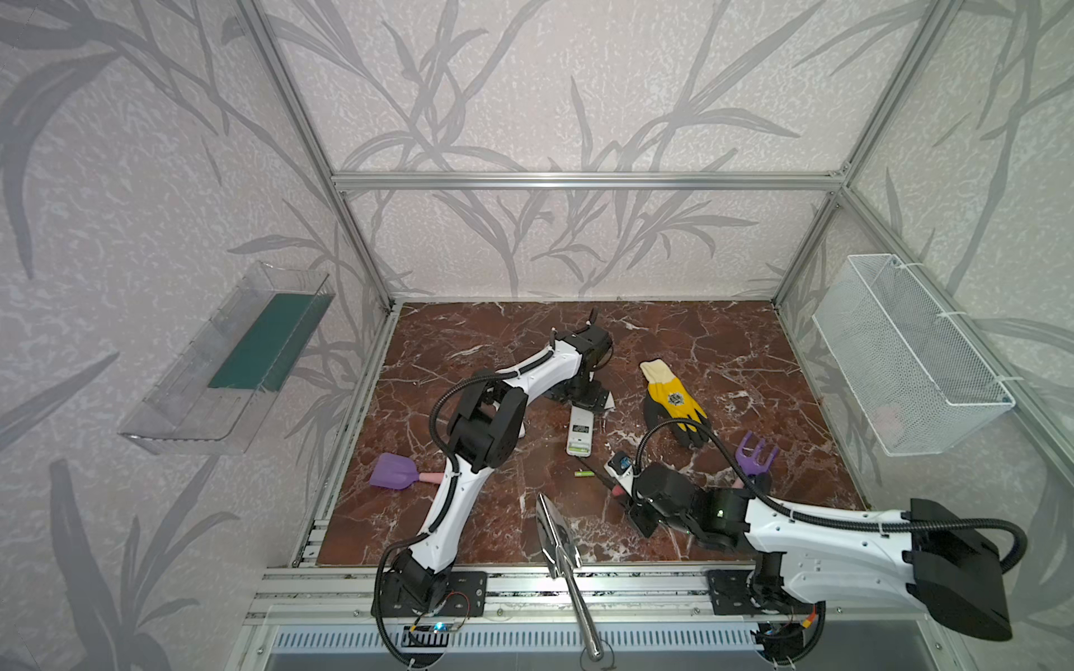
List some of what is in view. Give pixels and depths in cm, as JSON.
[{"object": "purple toy shovel pink handle", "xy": [388, 463], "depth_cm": 91.6}]
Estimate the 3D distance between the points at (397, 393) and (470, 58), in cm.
76.8
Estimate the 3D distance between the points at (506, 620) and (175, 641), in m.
0.490
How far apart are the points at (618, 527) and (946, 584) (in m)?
0.527
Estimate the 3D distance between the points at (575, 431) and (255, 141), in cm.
85.5
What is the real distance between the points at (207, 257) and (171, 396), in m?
0.225
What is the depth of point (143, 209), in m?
0.562
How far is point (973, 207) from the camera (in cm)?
69.5
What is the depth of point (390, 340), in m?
1.167
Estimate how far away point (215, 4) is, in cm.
68.0
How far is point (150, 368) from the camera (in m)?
0.575
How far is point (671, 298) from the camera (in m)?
1.279
